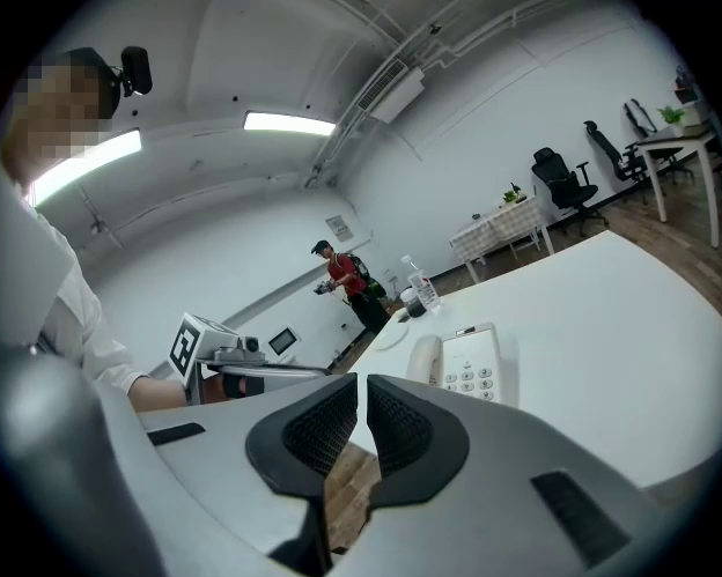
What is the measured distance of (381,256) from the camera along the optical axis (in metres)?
3.758

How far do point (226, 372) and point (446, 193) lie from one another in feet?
10.643

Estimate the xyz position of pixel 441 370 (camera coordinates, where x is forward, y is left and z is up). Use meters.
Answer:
(0.273, -0.140, -0.144)

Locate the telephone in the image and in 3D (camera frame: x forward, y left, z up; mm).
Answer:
(465,362), at (250, -172, -122)

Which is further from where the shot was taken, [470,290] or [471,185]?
[471,185]

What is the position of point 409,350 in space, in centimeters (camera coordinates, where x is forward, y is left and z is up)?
(48.6, -14.0, -18.3)

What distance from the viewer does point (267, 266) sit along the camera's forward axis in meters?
2.265

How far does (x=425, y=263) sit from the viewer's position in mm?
3282

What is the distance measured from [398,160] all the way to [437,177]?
78.5 cm

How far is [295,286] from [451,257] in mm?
2679

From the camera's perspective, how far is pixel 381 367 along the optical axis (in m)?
0.496

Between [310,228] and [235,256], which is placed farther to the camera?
[310,228]

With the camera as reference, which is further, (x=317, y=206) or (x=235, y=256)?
(x=317, y=206)

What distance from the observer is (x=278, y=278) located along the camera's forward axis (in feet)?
7.573

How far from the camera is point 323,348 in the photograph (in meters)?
2.422

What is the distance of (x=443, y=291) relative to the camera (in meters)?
2.583

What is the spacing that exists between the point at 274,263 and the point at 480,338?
2.568m

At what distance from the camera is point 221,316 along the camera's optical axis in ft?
5.730
